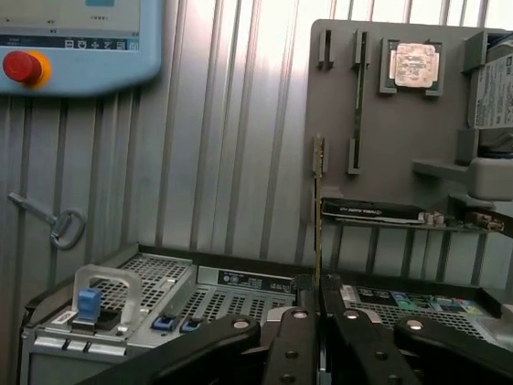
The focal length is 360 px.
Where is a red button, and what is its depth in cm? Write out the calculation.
Position in the image: (23, 69)
Edges: (18, 82), (26, 53)
Size in pixels = √((26 - 18)² + (82 - 53)²) = 30 px
Physical size ≈ 2.8 cm
Distance from the camera = focal length · physical size / size in pixels = 360 · 2.8 / 30 = 33.6 cm
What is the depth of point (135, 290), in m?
0.267
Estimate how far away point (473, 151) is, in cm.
34.6
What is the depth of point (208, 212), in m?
0.395
